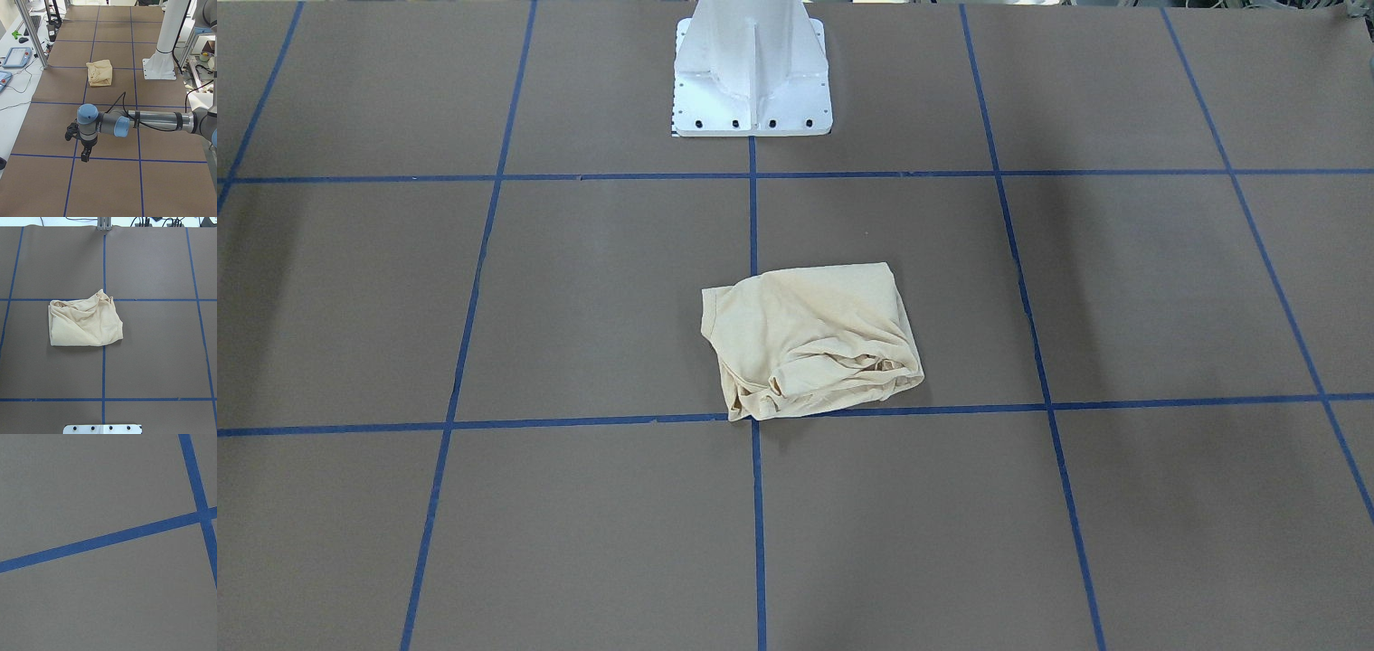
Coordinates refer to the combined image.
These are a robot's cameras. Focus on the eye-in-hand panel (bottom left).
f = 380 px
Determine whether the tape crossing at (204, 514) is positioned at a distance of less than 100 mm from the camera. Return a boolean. false
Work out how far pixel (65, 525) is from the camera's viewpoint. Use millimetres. about 357 mm
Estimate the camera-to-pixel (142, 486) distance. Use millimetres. about 340 mm
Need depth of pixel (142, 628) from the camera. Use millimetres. about 336 mm
